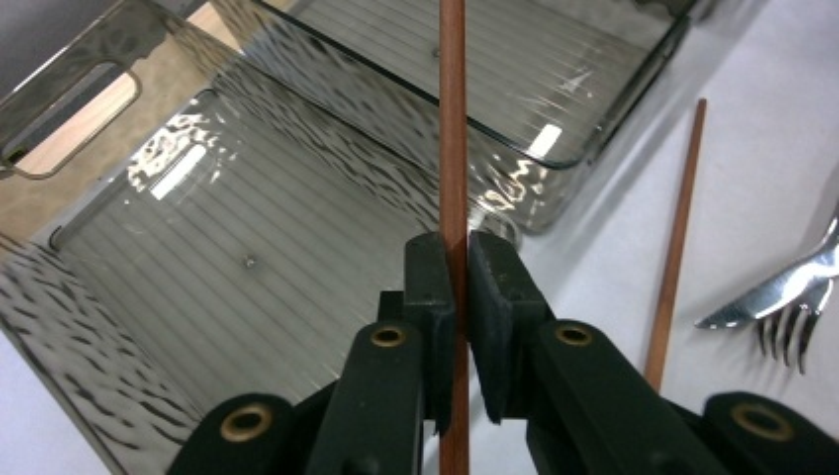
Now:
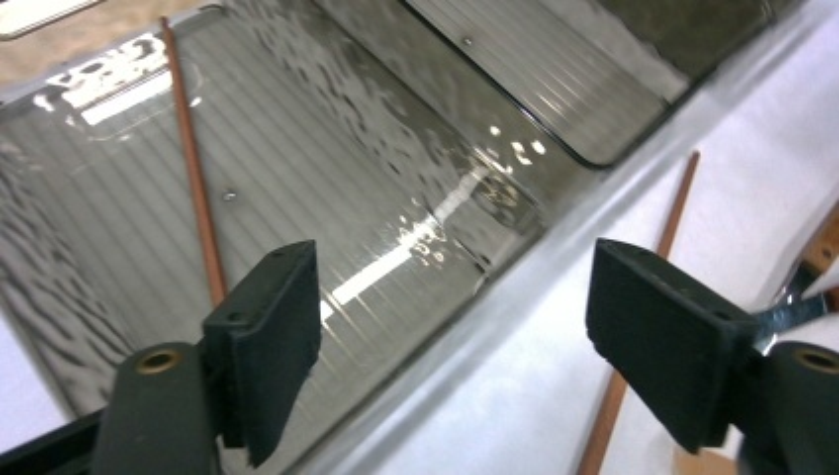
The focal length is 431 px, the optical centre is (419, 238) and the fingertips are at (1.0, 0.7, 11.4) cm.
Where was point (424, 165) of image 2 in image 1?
[407, 195]
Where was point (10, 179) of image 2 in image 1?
[75, 292]
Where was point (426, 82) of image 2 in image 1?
[382, 122]
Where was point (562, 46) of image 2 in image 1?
[536, 27]
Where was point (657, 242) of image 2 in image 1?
[674, 208]
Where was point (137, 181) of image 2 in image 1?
[173, 267]
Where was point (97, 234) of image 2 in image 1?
[151, 322]
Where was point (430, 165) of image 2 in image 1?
[411, 194]
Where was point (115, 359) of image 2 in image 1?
[179, 432]
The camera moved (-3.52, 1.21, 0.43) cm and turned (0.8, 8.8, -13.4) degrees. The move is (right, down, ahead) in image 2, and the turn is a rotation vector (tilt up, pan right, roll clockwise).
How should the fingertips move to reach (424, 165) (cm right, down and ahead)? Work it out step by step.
Match in image 1: (407, 195)
Lens distortion: small
Without the rotation = (407, 195) rotated by (-0.8, -8.8, 13.4) degrees = (350, 191)
Shift in x = 350 - 424 = -74 px
Pixels from centre = 350 - 419 = -69 px
Depth = (focal length * move right - pixels from centre * move ahead) / shift = (431 * (-3.52) - (-69) * 0.43) / (-74) = (-1517.12 - (-29.67)) / (-74) = -1487.45 / (-74) = 20.1 cm
Right of the camera = (x - centre x) * depth / focal length = (424 - 419) * 20.1 / 431 = 0.2 cm
Down from the camera = (y - centre y) * depth / focal length = (165 - 238) * 20.1 / 431 = -3.4 cm
Offset = (right, down, depth) - fingertips = (0.2, -3.4, 20.1) - (1.0, 0.7, 11.4) = (-0.8, -4.1, 8.7) cm
Between the fingers? no
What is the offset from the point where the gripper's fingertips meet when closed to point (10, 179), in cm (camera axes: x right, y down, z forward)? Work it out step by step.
Match in image 1: (75, 292)
Lens distortion: small
Without the rotation = (75, 292) rotated by (-0.8, -8.8, 13.4) degrees = (-54, 204)
Shift in x = -54 - 10 = -64 px
Pixels from centre = -54 - 419 = -473 px
Depth = (focal length * move right - pixels from centre * move ahead) / shift = (431 * (-3.52) - (-473) * 0.43) / (-64) = (-1517.12 - (-203.39)) / (-64) = -1313.73 / (-64) = 20.5 cm
Right of the camera ~ -19.6 cm
Down from the camera ~ -2.9 cm
Offset = (right, down, depth) - fingertips = (-19.6, -2.9, 20.5) - (1.0, 0.7, 11.4) = (-20.6, -3.6, 9.1) cm
Between the fingers? no
